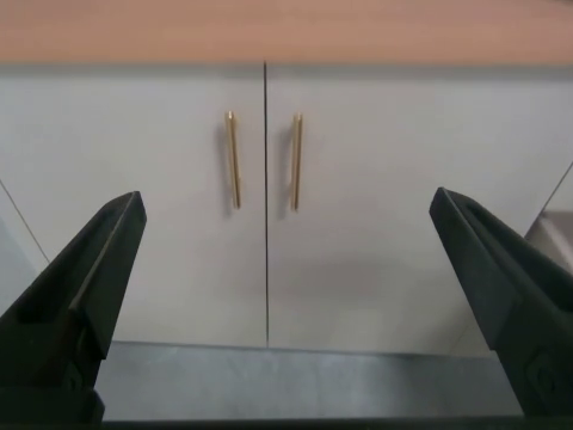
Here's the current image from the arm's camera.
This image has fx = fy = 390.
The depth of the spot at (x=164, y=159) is 49.8 cm.
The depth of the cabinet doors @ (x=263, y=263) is 64.2 cm.
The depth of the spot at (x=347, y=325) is 77.2 cm.
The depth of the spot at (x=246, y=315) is 75.3 cm.
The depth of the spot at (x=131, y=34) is 41.8 cm.
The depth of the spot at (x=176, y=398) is 84.6 cm.
